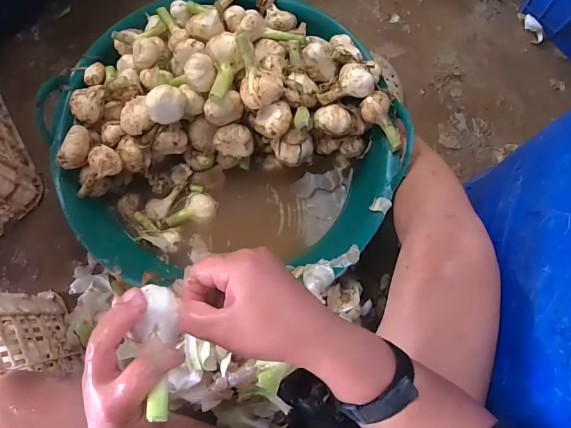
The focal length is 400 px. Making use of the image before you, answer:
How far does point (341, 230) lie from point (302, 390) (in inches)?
13.49

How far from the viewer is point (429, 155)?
0.559 metres

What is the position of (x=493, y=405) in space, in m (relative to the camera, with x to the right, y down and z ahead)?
(0.257, 0.208, 0.373)

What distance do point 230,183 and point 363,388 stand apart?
1.496 ft

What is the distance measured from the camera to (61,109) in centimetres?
58.7

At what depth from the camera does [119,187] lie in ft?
2.018

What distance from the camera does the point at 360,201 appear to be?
2.038 feet

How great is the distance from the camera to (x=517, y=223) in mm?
401

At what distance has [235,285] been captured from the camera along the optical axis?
0.842 feet

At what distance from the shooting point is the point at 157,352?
238 mm

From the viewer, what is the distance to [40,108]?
54.1 cm

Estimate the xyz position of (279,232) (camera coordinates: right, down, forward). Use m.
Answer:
(-0.010, 0.030, 0.657)

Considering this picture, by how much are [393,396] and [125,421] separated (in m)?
0.189

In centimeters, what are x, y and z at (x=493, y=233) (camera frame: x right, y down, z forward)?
(26.1, 2.0, 43.8)

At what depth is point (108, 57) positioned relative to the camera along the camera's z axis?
60.3 centimetres

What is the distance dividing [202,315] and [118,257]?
1.056 ft
